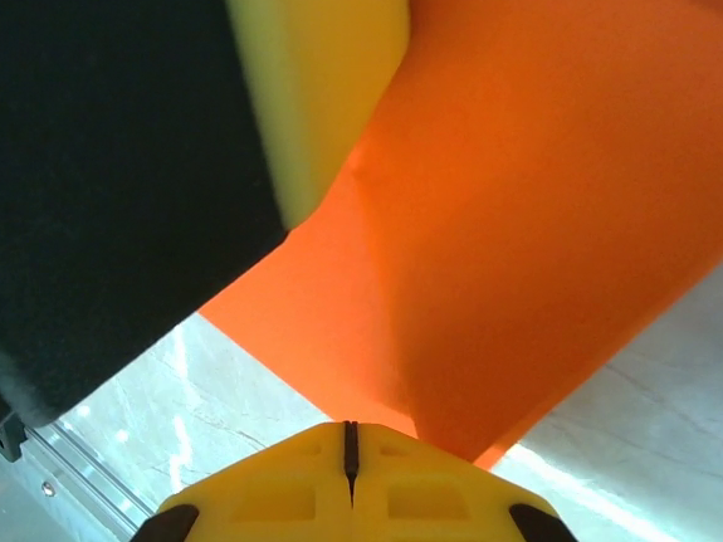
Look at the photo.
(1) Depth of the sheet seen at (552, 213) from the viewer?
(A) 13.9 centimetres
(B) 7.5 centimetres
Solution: (B) 7.5 centimetres
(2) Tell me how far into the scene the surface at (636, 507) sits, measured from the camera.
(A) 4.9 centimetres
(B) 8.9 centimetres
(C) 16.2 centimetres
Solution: (B) 8.9 centimetres
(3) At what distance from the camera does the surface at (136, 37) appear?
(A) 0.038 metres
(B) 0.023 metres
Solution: (A) 0.038 metres
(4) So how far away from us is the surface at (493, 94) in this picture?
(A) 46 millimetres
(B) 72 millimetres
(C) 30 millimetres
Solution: (B) 72 millimetres
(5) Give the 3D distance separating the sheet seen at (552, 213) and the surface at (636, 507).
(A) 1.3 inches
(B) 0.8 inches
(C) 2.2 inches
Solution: (C) 2.2 inches
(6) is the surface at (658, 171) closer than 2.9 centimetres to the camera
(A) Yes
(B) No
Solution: (B) No
